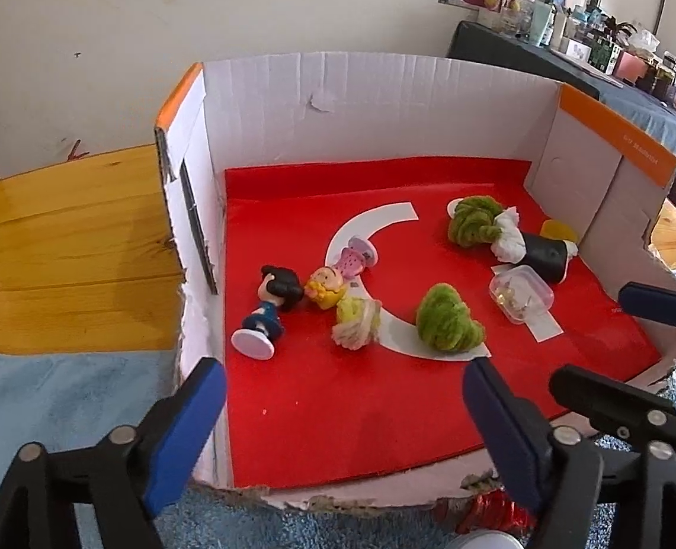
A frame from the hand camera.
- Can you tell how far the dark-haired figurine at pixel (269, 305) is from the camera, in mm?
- 180 mm
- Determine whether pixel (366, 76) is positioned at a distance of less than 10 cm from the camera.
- no
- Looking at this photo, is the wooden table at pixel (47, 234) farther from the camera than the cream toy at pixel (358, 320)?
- yes
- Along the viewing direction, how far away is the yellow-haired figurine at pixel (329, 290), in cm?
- 19.0 cm
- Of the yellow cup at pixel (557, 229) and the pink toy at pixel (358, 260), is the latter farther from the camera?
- no
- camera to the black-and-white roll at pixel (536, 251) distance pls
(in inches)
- 8.4 in
